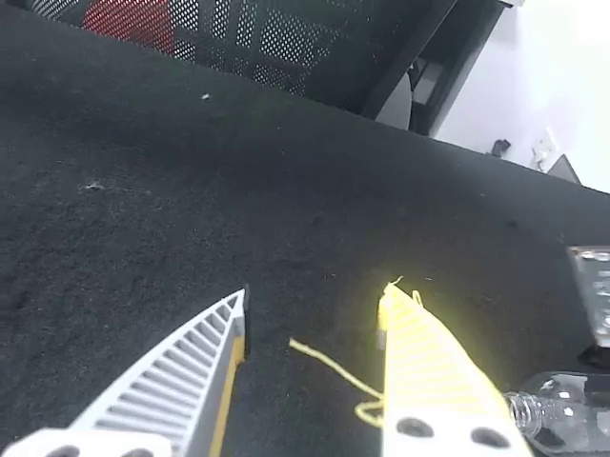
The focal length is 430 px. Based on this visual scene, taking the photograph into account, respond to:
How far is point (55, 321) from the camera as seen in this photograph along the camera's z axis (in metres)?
0.217

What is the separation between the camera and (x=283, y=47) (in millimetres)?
487

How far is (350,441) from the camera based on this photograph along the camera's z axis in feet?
0.681

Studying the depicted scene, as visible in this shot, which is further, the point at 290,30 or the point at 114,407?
the point at 290,30

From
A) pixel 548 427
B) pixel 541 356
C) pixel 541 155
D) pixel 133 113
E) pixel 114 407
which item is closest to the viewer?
pixel 114 407

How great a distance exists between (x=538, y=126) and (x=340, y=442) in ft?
5.217

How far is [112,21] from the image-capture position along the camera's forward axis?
1.715 feet

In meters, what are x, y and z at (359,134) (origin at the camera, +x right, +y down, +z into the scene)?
(0.065, -0.087, 0.415)

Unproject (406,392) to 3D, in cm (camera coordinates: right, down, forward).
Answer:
(2.4, 3.5, 9.0)

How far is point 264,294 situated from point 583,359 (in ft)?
0.685

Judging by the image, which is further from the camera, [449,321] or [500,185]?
[500,185]

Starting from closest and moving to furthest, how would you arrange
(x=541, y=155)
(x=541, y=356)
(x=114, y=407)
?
1. (x=114, y=407)
2. (x=541, y=356)
3. (x=541, y=155)

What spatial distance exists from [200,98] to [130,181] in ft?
0.436

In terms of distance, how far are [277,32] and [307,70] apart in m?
0.051

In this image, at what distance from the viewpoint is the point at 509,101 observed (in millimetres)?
1617

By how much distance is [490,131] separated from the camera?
1.702 meters

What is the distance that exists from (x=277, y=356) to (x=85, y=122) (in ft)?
0.777

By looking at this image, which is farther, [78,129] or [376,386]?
[78,129]

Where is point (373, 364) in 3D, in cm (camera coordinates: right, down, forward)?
(4.5, 7.7, 24.0)

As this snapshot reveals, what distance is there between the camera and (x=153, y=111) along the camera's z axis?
364 millimetres

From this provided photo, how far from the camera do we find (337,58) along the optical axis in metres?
0.467

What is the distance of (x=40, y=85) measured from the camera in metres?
0.356

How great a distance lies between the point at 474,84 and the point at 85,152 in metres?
1.754
